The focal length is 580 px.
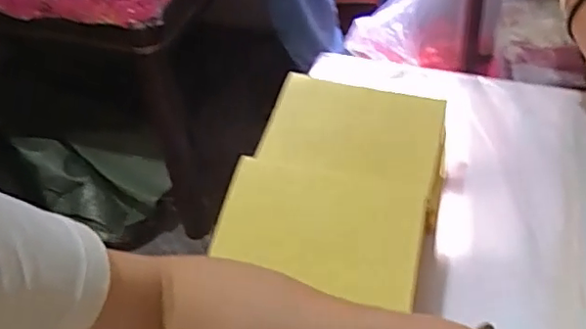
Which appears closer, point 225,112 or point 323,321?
point 323,321

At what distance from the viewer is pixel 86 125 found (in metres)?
2.047

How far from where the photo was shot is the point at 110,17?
1137mm

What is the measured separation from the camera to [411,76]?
73.8cm

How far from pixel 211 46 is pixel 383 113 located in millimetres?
1254

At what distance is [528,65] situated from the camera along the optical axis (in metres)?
1.095

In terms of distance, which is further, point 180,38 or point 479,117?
point 180,38

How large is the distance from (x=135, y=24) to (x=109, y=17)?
0.055 meters

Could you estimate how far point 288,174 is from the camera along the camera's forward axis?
19.80 inches

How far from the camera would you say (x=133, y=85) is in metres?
1.922

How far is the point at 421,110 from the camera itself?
1.797 ft

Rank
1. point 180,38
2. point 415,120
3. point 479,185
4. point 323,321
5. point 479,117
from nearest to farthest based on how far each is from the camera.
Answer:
point 323,321
point 415,120
point 479,185
point 479,117
point 180,38

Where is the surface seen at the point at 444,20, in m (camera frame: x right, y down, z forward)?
(0.378, -0.360, 1.434)

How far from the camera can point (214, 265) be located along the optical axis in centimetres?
37.2

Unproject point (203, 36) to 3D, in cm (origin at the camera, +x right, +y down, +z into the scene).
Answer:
(-26.2, -37.7, 170.5)

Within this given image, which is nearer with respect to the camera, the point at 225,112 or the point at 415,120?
the point at 415,120

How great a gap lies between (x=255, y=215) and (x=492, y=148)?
302mm

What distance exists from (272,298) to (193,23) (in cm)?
143.8

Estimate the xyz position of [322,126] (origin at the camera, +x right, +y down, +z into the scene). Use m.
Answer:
(0.028, -0.036, 0.546)

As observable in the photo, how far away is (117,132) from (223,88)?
0.449m

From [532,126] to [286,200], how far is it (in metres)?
0.333

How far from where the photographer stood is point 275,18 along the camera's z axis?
1.559 m

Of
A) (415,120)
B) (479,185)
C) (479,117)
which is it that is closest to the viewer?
(415,120)
